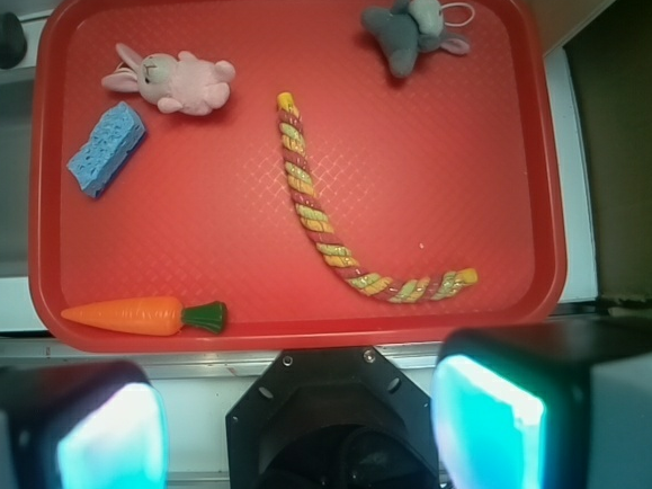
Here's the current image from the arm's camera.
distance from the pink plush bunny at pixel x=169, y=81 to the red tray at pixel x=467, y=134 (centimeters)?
23.3 centimeters.
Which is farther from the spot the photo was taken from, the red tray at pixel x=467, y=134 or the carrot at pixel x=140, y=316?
The red tray.
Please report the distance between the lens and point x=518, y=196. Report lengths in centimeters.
29.4 centimeters.
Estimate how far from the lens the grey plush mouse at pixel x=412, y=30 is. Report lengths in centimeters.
27.4 centimeters.
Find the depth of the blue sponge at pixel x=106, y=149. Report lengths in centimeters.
26.0 centimeters.
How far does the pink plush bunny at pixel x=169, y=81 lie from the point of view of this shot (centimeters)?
26.9 centimeters.
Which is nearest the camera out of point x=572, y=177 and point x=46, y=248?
Point x=46, y=248.
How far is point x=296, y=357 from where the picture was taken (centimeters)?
24.7 centimeters.
